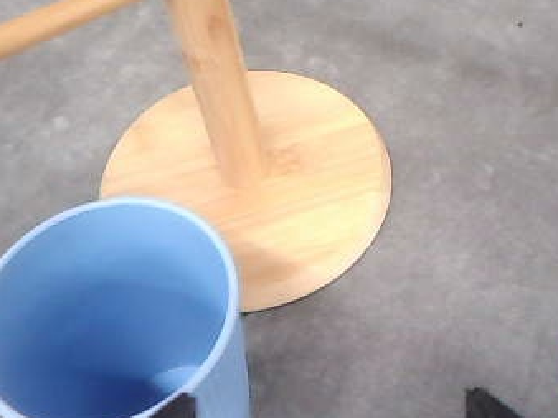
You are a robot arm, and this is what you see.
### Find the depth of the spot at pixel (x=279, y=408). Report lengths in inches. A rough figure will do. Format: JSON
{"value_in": 13}

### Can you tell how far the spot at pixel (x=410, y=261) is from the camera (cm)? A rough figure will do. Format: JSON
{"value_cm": 35}

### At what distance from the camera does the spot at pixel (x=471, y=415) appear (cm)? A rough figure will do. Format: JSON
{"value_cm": 12}

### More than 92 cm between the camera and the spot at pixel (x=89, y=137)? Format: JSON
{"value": false}

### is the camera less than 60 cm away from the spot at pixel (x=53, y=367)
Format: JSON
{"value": true}

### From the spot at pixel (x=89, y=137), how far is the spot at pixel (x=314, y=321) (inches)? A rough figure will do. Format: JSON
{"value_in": 7}

